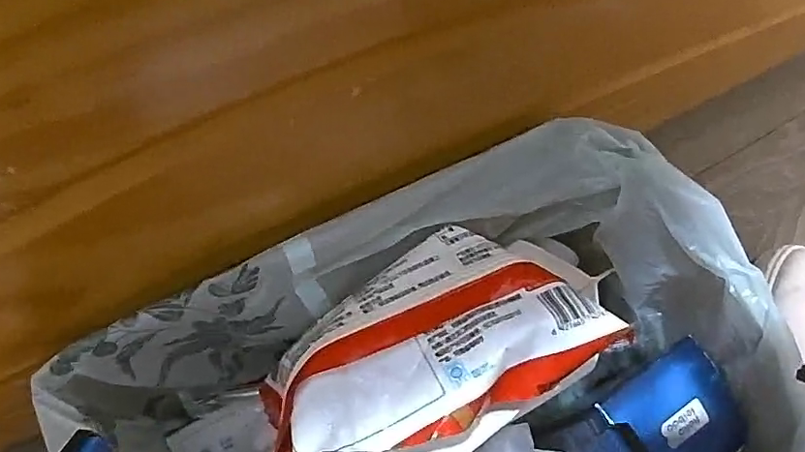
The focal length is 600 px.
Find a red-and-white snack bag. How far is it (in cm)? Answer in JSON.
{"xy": [467, 332], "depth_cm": 17.9}
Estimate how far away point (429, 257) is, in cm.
20.6
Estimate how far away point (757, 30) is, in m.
0.276
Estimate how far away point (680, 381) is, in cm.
22.5
